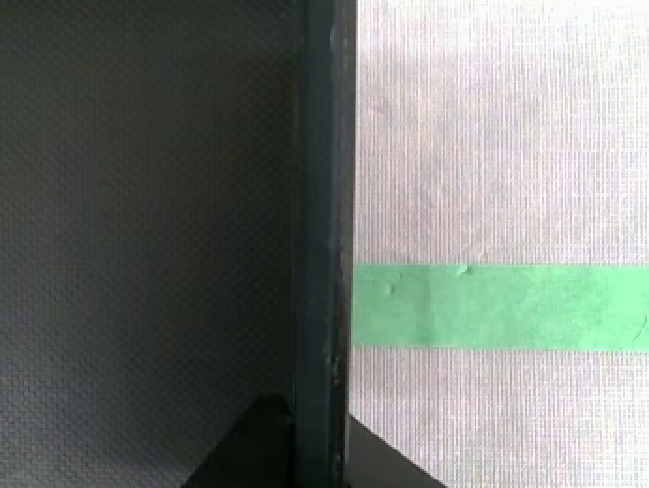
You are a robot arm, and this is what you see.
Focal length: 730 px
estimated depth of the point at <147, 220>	15.8 centimeters.
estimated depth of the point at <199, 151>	15.9 centimeters.
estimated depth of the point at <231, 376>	15.6 centimeters.
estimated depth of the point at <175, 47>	16.0 centimeters.
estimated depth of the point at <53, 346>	15.6 centimeters.
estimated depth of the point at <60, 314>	15.6 centimeters.
